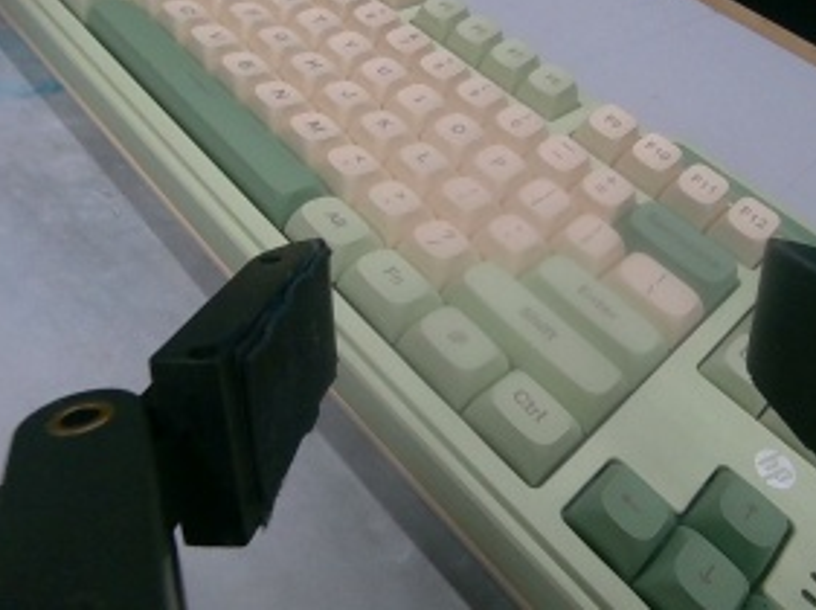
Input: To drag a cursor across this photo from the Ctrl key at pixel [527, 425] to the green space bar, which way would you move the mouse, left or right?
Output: Left
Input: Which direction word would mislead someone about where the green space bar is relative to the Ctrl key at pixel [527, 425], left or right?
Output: Right
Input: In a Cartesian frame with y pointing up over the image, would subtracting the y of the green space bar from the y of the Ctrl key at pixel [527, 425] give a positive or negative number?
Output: Negative
